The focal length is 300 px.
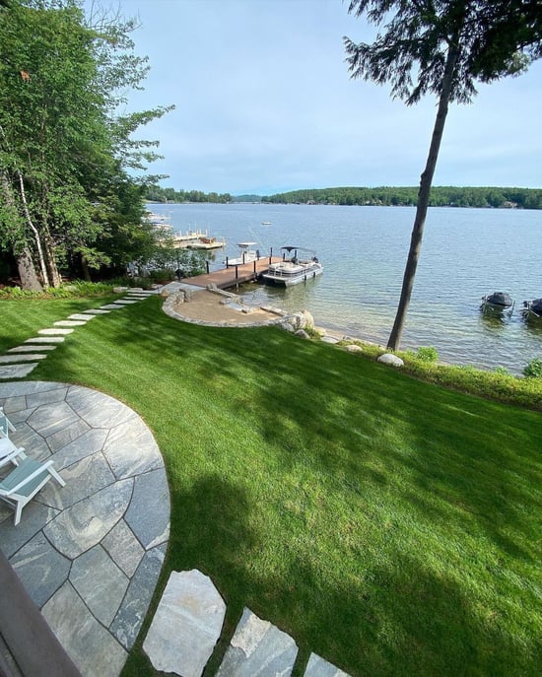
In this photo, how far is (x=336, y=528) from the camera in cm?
264

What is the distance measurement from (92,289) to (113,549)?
956cm

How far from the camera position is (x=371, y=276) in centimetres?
2122

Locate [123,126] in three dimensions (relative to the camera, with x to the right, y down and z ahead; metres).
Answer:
(-4.97, -7.14, 10.16)

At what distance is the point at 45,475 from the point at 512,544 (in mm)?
4252

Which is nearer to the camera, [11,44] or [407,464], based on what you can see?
[407,464]

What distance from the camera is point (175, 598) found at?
7.06 feet

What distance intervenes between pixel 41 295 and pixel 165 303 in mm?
3612

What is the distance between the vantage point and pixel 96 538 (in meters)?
2.50

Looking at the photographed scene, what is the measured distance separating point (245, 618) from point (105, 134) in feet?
36.9

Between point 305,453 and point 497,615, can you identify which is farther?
point 305,453

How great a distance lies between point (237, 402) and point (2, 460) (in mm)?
2588

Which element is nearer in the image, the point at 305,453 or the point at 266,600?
the point at 266,600

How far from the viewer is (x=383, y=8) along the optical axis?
17.9 feet

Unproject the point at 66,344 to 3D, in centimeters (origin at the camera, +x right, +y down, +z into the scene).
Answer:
(-405, 12, 596)

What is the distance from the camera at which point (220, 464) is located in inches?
129

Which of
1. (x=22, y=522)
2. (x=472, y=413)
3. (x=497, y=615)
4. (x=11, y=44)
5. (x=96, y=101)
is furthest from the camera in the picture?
(x=96, y=101)

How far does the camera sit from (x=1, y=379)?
15.2 ft

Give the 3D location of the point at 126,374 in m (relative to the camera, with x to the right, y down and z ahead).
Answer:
(-2.41, 0.61, 5.02)

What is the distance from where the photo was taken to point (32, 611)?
120cm

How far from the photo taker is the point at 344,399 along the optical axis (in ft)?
15.2

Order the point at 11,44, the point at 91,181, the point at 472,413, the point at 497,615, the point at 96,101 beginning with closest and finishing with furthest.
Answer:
the point at 497,615 < the point at 472,413 < the point at 11,44 < the point at 96,101 < the point at 91,181

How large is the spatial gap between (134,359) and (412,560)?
5063 millimetres
